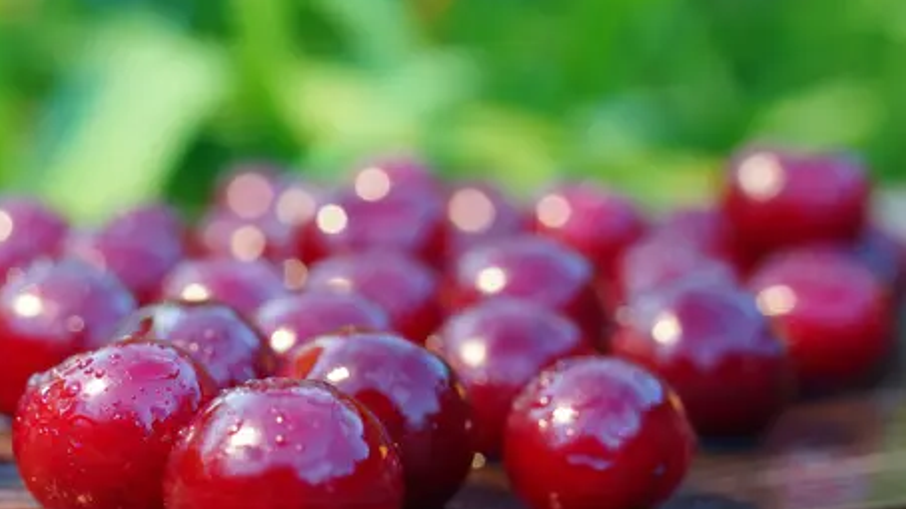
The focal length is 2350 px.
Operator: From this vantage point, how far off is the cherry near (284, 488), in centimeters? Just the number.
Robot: 19.7
